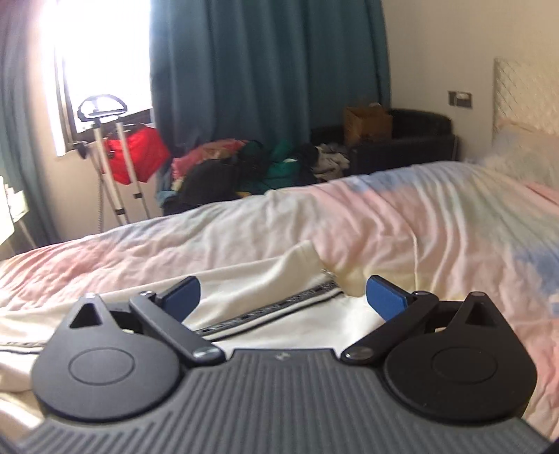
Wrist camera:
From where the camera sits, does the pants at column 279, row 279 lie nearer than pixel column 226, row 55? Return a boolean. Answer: True
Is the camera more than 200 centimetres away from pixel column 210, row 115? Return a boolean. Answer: False
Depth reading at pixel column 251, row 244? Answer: Estimated at 49 centimetres.
